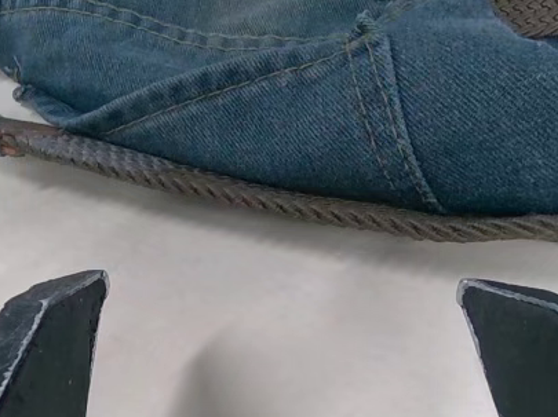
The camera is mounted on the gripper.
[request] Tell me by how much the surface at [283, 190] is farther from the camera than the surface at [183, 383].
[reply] 0.026 m
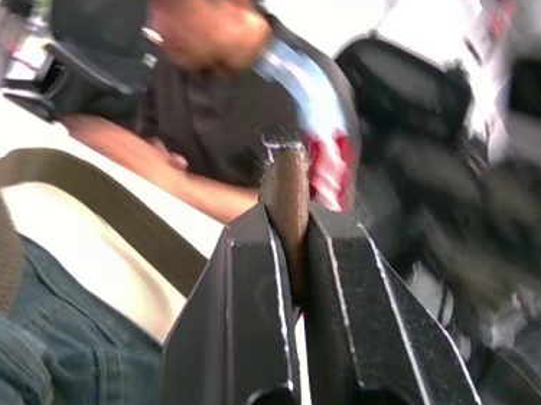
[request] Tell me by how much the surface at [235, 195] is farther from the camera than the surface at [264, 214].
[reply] 0.789 m
